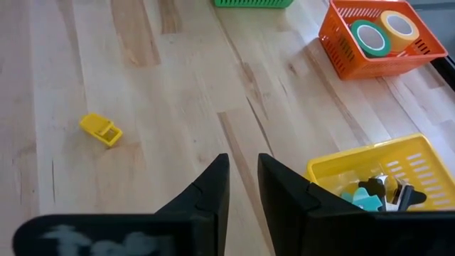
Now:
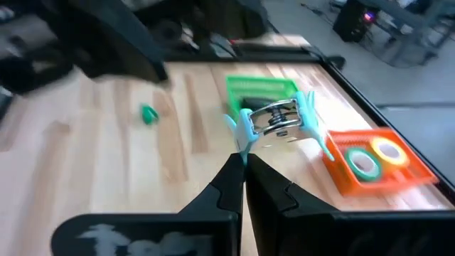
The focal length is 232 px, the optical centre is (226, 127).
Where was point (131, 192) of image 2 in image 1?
[84, 80]
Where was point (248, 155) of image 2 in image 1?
on the gripper
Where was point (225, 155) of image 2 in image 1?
[203, 35]
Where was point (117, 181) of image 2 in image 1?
[63, 68]
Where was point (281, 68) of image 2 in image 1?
out of view
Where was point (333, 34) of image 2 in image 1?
out of view
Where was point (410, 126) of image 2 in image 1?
hidden
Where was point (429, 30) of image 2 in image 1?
out of view
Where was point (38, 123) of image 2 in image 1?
out of view
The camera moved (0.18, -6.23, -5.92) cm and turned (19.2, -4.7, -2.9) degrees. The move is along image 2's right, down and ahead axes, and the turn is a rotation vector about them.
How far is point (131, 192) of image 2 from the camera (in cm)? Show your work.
In image 1: (84, 80)
Lens distortion: small
Corrected for the turn = (84, 80) rotated by (-19.2, 4.7, 2.9) degrees = (111, 153)
Parallax in y = 153 - 192 = -39 px
Pixels from centre = 153 - 127 = 26 px
Depth = (focal length * move down - pixels from centre * move ahead) / parallax = (232 * (-6.23) - 26 * (-5.92)) / (-39) = (-1445.36 - (-153.92)) / (-39) = -1291.44 / (-39) = 33.1 cm
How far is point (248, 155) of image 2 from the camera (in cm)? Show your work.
In image 1: it moves with the camera, so can't triangulate
Depth: about 10.2 cm
